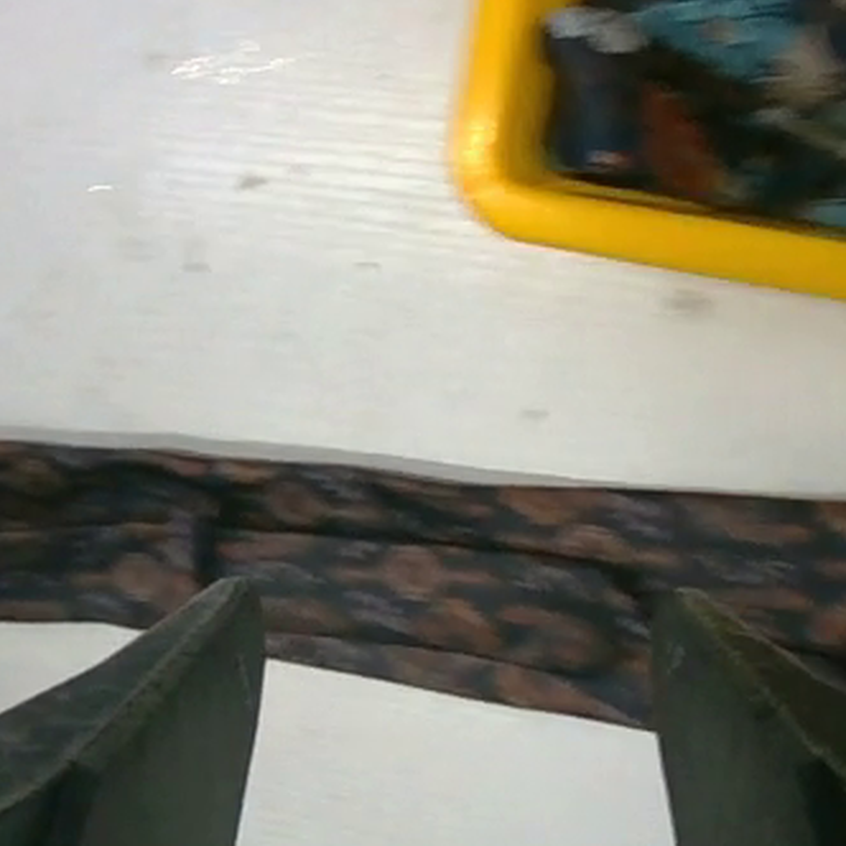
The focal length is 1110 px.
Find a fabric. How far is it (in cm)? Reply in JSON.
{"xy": [457, 589], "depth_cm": 32.2}
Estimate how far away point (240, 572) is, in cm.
33.9
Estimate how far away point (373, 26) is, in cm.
30.6
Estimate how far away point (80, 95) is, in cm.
33.4
